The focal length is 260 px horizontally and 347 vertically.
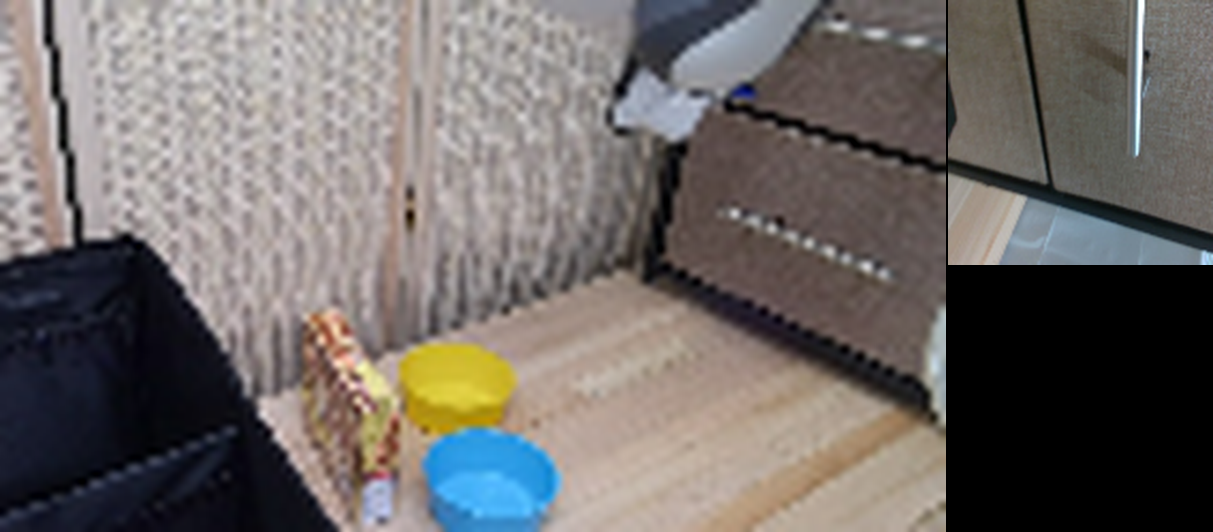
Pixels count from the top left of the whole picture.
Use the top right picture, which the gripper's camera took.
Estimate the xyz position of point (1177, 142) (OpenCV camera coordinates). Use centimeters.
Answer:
(8.5, 0.6, 23.2)

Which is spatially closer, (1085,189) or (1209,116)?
(1209,116)

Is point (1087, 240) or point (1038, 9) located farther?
point (1087, 240)

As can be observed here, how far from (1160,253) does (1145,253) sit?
0.038 m

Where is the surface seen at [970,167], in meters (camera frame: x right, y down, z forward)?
(-0.147, 0.035, 0.358)

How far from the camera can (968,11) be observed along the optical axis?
0.251m

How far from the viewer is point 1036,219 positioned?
78.2cm

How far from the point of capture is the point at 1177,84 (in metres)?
0.210

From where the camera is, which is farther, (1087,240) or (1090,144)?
(1087,240)

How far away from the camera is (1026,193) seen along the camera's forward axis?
1.103 feet

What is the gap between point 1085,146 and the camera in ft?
0.892

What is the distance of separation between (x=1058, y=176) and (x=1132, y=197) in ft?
0.284

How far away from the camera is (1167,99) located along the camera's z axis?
219 mm

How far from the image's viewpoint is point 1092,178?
0.289 meters

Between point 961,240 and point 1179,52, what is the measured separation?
0.516 metres

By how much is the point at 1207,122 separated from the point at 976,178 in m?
0.287

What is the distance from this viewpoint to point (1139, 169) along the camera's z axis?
0.261 meters
